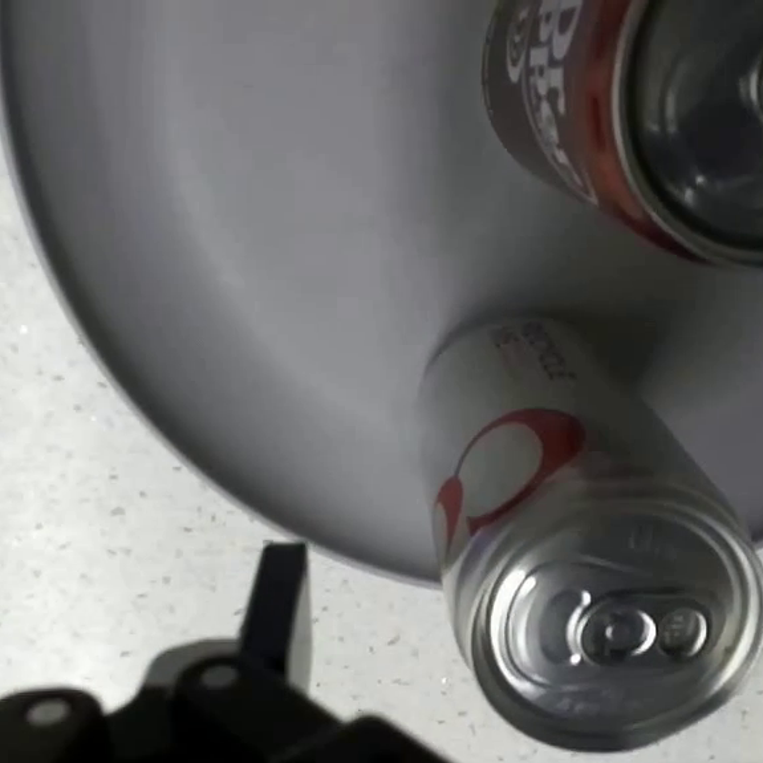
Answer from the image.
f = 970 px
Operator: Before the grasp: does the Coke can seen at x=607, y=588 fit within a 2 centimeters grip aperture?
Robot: no
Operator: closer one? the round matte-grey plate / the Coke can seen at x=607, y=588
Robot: Coke can
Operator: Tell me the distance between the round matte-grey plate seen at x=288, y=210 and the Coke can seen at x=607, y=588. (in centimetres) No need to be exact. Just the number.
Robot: 13
